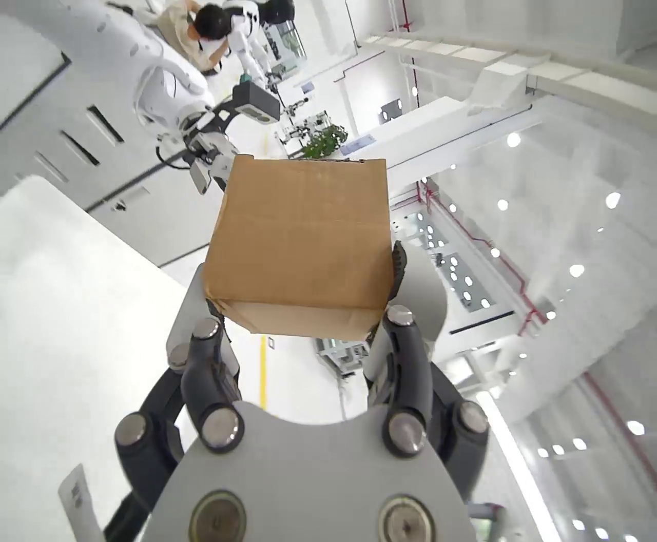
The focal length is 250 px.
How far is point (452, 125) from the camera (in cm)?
450.4
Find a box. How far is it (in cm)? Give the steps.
Pixel: (302, 231)
Edges: (210, 244), (391, 250)
Apparent size = √((391 - 210)² + (250 - 244)²) = 181 px
Physical size ≈ 7.8 cm
Depth = focal length × physical size / apparent size = 250 × 7.8 / 181 = 10.8 cm
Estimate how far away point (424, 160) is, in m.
4.913
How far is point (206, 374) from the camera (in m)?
0.073
